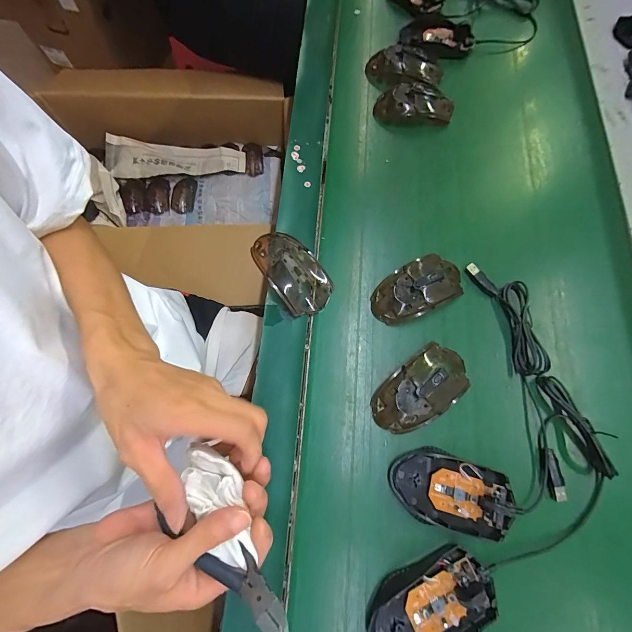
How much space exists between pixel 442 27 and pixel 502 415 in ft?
1.865

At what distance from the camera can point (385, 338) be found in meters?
0.346

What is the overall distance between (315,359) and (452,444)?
165 millimetres

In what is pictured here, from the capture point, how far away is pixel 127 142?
81.8cm

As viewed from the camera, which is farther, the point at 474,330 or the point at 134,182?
the point at 134,182

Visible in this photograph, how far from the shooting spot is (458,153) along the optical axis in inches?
16.65

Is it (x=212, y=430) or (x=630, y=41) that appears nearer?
(x=212, y=430)

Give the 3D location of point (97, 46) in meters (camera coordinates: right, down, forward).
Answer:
(-0.811, -0.999, 1.142)

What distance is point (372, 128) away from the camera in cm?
43.1

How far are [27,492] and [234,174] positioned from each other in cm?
80.9

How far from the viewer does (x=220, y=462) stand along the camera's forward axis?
0.245 meters

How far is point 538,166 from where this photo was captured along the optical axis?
0.422 m

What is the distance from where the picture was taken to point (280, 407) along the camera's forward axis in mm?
314

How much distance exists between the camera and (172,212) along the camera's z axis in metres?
0.827

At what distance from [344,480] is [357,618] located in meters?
0.108

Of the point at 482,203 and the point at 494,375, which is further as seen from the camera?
the point at 482,203

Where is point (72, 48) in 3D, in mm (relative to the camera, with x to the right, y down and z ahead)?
(-926, -1017, 1172)

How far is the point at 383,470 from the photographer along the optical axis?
1.007 ft

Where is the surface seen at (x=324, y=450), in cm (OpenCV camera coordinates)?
(0.9, 13.5, 31.1)

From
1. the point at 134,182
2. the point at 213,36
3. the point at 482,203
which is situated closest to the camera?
the point at 482,203

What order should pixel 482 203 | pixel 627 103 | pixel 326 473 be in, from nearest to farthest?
pixel 326 473 < pixel 482 203 < pixel 627 103

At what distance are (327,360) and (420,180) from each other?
0.277m

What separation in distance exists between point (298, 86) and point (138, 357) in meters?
0.440
